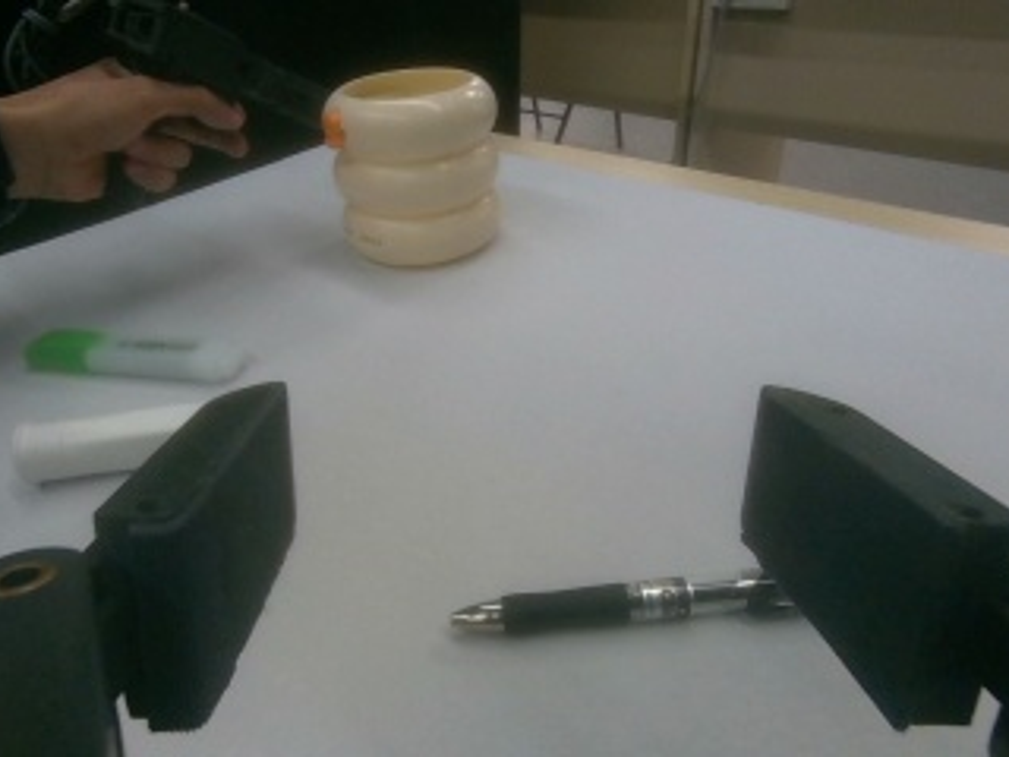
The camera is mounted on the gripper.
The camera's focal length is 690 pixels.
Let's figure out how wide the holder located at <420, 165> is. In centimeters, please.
approximately 9.5 centimeters
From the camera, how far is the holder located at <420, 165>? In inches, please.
approximately 15.2 inches
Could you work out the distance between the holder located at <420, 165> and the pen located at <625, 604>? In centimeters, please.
approximately 26.9 centimeters
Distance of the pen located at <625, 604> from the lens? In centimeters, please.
approximately 20.7 centimeters
